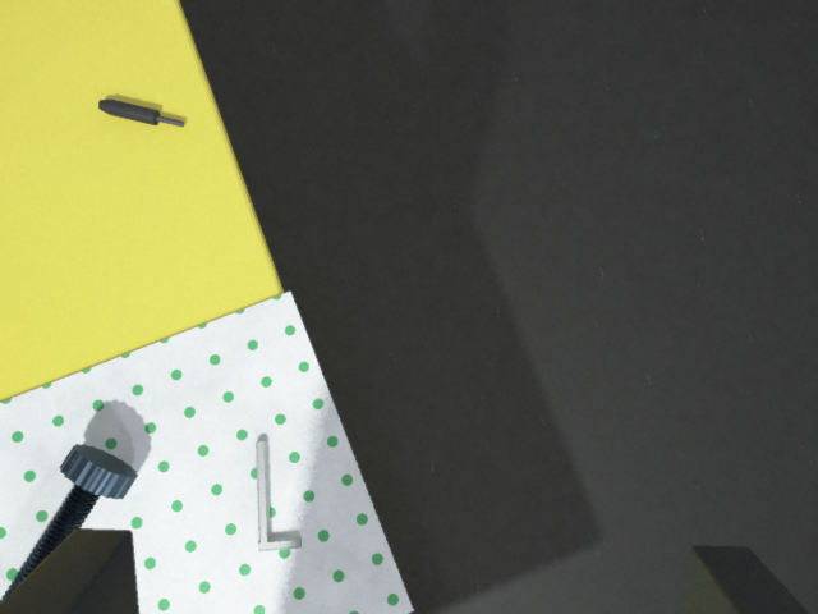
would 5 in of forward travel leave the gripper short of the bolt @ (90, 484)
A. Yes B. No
A
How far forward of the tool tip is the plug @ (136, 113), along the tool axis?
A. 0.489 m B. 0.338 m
B
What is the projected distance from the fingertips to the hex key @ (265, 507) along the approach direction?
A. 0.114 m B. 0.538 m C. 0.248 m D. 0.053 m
C
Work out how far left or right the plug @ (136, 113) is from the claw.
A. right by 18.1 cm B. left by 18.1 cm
B
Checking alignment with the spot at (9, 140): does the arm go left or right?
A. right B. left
B
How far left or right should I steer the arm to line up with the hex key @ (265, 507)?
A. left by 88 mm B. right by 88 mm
A
